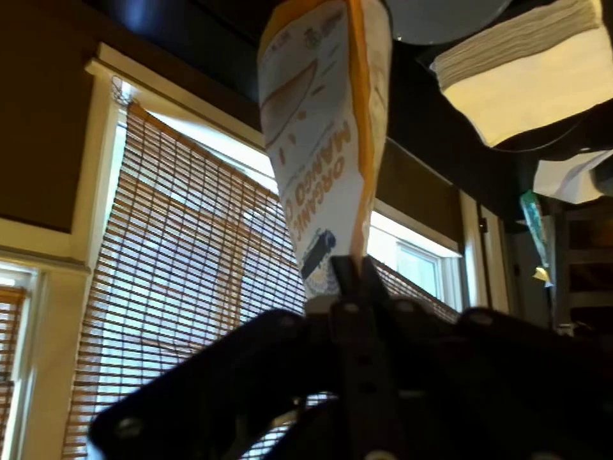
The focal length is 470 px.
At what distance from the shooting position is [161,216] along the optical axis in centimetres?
120.5

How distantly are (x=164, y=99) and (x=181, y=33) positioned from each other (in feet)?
0.577

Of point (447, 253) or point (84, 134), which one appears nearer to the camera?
point (84, 134)

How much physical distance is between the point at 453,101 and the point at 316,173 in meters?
0.516

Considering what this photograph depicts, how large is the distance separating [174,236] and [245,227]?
0.276m

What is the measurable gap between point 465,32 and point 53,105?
88.4cm

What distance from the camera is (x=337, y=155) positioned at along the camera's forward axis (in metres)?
0.161

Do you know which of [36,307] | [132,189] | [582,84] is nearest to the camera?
[582,84]

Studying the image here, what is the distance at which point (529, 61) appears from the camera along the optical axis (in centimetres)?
56.4

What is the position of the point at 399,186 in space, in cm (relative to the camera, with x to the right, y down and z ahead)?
(43.6, -20.4, 226.5)

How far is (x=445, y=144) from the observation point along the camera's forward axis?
92.3cm

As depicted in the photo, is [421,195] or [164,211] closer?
[164,211]

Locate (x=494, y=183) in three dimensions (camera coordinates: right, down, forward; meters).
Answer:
(0.427, -0.107, 1.110)

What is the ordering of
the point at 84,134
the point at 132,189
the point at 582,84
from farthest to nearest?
the point at 132,189, the point at 84,134, the point at 582,84

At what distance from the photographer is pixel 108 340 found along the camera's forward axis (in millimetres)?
1025

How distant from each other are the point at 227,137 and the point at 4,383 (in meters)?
0.841

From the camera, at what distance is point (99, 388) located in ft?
3.227

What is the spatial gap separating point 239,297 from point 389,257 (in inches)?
43.47

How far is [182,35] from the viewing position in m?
1.107

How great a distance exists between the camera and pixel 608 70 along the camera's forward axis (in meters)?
0.583

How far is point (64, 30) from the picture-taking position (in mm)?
991

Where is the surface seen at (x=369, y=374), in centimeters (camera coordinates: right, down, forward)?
(1.2, 2.9, 9.4)

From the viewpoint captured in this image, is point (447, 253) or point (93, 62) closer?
point (93, 62)
